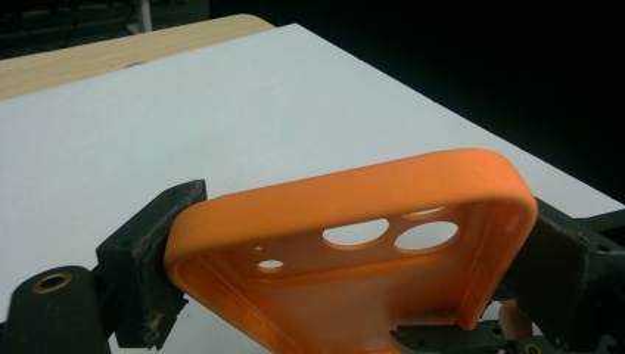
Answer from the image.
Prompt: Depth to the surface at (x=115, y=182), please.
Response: 23.2 cm

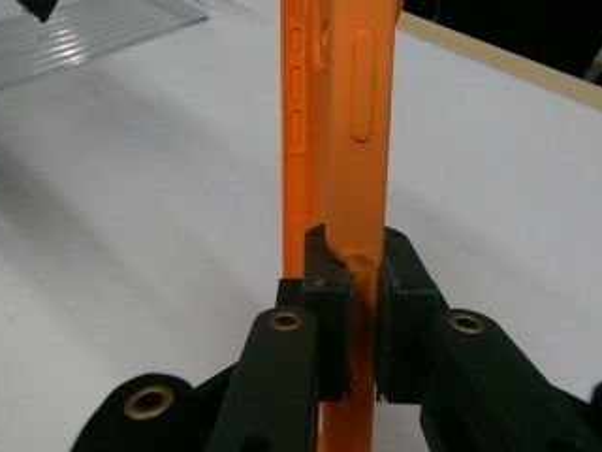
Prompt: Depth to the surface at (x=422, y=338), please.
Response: 7.3 cm

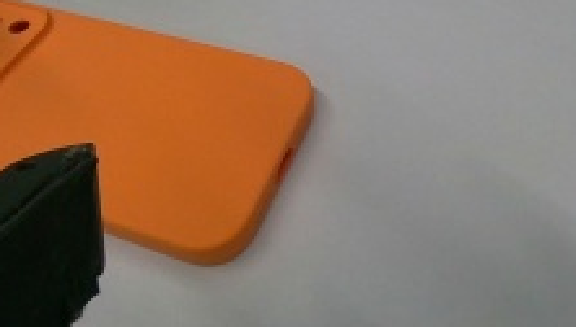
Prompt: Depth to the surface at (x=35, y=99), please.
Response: 19.6 cm

